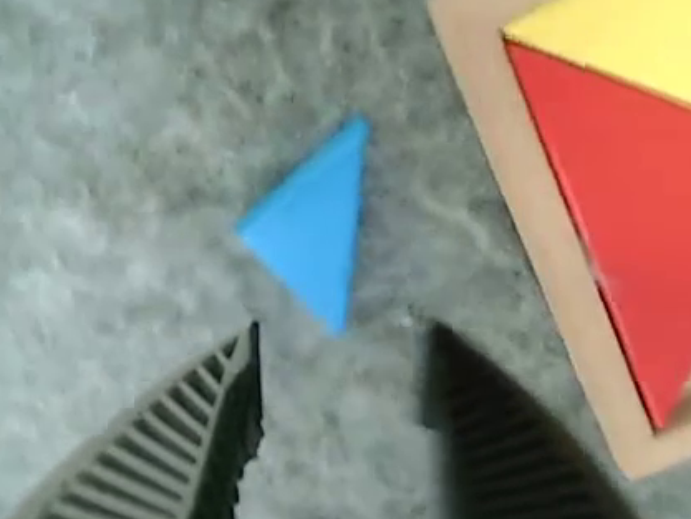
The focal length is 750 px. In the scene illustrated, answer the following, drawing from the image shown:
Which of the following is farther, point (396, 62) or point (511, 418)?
point (396, 62)

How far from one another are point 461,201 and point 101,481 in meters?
0.095

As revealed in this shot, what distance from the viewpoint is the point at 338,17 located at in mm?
144

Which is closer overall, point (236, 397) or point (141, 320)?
point (236, 397)

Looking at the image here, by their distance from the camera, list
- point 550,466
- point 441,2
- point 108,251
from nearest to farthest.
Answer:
point 550,466 < point 441,2 < point 108,251

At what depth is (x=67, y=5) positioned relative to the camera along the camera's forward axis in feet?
0.468

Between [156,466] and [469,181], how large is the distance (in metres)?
0.092

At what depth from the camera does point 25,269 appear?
16.1 centimetres

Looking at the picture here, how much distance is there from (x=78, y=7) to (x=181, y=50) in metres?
0.021

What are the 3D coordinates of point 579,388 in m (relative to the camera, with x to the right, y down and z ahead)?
(0.055, 0.030, 0.180)

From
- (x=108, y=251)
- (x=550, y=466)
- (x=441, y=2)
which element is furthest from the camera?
(x=108, y=251)

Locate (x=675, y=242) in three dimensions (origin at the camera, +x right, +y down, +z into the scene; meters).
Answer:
(0.065, -0.003, 0.151)

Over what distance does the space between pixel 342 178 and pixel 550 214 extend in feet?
0.139

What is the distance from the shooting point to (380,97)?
0.493 ft

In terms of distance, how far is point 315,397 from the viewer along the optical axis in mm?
176

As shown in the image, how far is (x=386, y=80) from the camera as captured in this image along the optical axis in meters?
0.149

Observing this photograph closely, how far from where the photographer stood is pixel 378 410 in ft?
0.581

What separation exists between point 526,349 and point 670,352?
3.0cm

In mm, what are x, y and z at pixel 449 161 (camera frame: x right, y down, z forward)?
(22, -20, 156)

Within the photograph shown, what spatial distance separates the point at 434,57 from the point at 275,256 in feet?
0.166

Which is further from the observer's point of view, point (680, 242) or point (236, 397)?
point (680, 242)

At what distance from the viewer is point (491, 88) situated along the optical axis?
5.63 inches

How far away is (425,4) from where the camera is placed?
0.144m
